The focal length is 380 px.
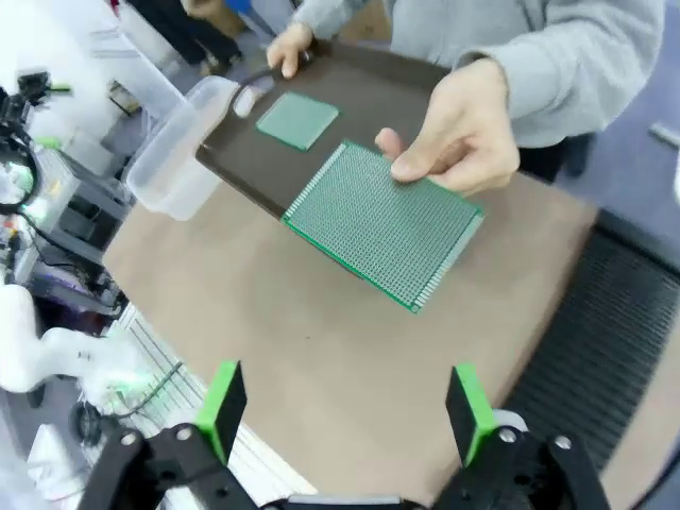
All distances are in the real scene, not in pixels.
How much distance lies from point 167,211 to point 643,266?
33.12 inches

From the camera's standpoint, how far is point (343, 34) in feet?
6.726

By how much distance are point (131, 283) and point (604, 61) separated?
940mm

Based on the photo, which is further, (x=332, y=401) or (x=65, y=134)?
(x=65, y=134)

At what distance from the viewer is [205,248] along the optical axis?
733 mm

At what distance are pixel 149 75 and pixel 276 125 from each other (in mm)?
1602

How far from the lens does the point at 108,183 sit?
2.274 m

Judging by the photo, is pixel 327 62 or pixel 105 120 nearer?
pixel 327 62

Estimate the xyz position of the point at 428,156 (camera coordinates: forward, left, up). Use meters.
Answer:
(0.253, -0.062, 0.075)

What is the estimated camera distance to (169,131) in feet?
2.562

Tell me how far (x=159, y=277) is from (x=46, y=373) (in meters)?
0.349

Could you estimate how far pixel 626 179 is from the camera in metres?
1.279

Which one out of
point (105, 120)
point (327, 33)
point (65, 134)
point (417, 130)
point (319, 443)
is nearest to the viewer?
point (417, 130)

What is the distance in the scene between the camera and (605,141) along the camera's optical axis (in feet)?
4.484

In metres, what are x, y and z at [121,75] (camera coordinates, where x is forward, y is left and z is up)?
(1.906, 1.372, 1.184)

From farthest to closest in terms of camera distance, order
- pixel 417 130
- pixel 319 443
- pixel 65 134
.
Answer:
pixel 65 134 → pixel 319 443 → pixel 417 130

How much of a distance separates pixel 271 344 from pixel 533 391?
40.7 centimetres

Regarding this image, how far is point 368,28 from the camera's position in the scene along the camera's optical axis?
193.1cm

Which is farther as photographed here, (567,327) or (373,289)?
(373,289)

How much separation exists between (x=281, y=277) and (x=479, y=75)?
0.478 m

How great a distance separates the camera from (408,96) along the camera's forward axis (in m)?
0.468

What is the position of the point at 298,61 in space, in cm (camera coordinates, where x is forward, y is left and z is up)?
(57.4, 7.1, 34.1)

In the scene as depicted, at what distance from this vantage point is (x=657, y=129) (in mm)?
1248
